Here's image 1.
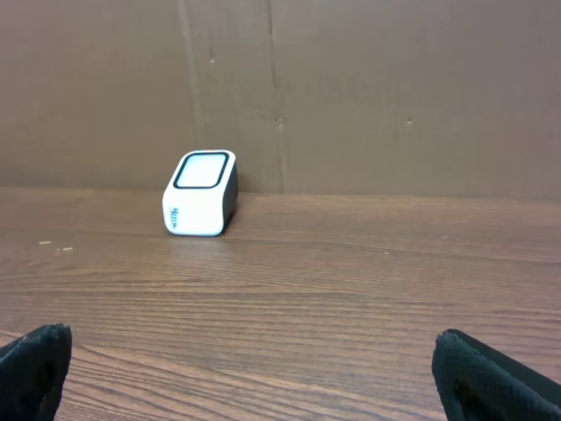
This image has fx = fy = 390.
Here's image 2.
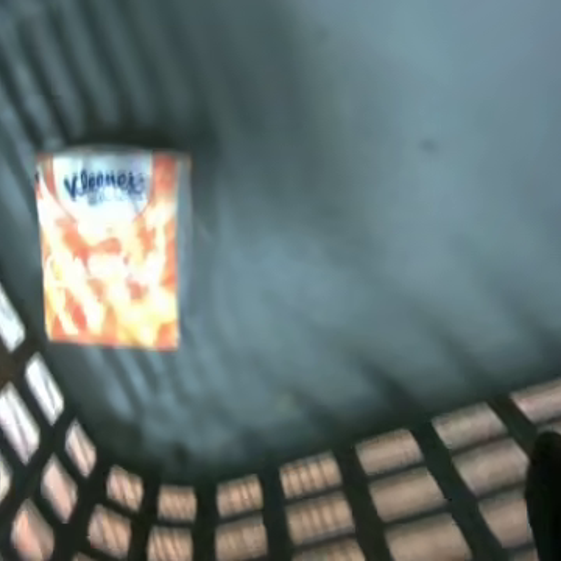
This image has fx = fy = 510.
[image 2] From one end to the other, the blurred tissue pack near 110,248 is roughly 0.075 meters.
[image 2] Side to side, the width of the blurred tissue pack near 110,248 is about 0.051 meters.
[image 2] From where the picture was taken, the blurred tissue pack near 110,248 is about 0.188 meters away.
